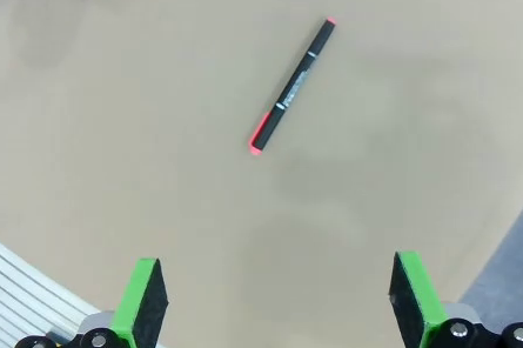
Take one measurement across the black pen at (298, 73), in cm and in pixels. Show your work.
True size ≈ 13.5 cm
Edges: (251, 151), (332, 19)
Size in pixels = √((332 − 251)² + (151 − 19)²) = 155 px
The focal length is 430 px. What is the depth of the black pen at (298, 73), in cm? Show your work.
Distance from the camera = focal length × true size ÷ size in pixels = 430 × 13.5 ÷ 155 = 37.5 cm
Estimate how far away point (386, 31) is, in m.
0.359
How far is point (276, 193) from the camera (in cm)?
39.1
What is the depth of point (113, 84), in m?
0.376
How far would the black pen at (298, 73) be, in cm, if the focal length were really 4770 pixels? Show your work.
Distance from the camera = focal length × true size ÷ size in pixels = 4770 × 13.5 ÷ 155 = 415.5 cm
